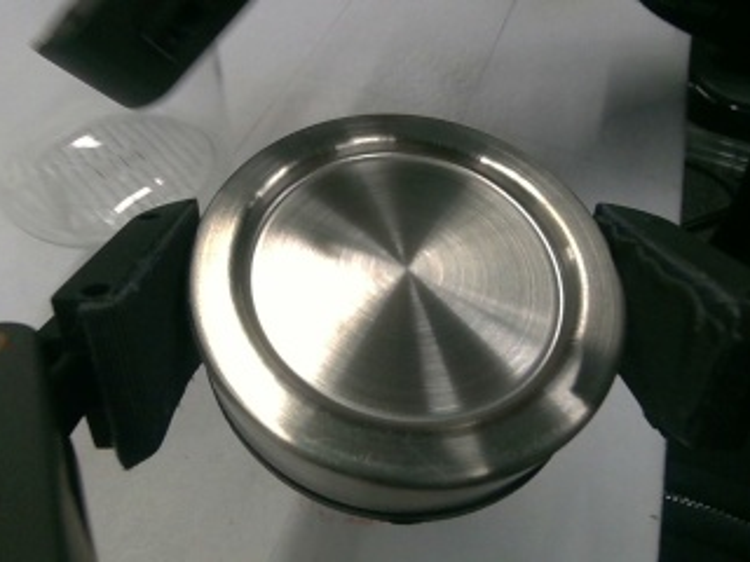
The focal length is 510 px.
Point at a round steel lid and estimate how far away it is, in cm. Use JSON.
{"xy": [406, 296], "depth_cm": 8.6}
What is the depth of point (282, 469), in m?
0.08
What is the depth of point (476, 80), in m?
0.27
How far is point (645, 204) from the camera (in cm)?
23.0
